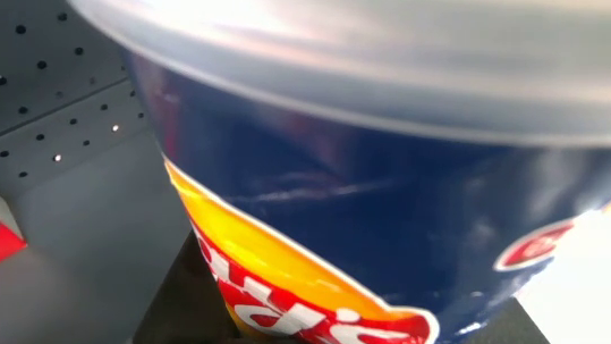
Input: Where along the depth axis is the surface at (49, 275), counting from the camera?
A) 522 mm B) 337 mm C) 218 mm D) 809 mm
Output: C) 218 mm
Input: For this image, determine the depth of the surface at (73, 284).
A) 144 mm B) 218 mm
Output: B) 218 mm
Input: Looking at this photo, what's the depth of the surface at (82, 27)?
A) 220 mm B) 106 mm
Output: A) 220 mm
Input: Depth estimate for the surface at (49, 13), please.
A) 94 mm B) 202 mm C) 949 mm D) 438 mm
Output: B) 202 mm
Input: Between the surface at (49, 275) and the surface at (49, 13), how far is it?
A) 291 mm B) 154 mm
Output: B) 154 mm
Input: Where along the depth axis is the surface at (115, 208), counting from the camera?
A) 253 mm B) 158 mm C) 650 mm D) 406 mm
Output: A) 253 mm
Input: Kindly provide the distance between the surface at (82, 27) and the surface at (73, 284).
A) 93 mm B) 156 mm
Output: B) 156 mm
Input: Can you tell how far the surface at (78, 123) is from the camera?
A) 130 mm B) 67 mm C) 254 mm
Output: C) 254 mm
